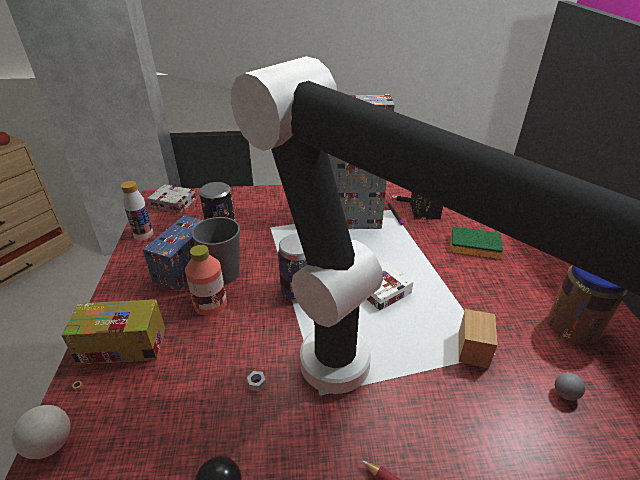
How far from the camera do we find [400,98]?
3.57 metres

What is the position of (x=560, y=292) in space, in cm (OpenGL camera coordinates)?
(40.8, -8.9, -74.0)

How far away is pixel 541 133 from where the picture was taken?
41.96 inches

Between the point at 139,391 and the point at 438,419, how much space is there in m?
0.45

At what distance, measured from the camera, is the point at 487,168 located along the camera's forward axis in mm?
367

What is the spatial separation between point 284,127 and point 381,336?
43.2cm

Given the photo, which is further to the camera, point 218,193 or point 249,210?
point 249,210

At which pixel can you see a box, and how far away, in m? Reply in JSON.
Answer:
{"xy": [171, 253], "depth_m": 0.811}

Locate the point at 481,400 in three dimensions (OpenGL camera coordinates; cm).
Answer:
(24.4, -24.3, -66.1)

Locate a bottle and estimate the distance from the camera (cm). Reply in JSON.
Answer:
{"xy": [136, 211], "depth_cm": 94.1}

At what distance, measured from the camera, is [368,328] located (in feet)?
2.54

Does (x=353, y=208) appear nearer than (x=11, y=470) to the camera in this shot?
No

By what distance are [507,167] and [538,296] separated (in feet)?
1.87

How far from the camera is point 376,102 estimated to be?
85.0 cm

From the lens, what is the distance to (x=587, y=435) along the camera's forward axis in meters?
0.62

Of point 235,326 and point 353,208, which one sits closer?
point 235,326

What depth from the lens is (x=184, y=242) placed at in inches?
33.01

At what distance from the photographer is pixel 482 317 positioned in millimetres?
718

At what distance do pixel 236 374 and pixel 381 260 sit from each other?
38.8 cm
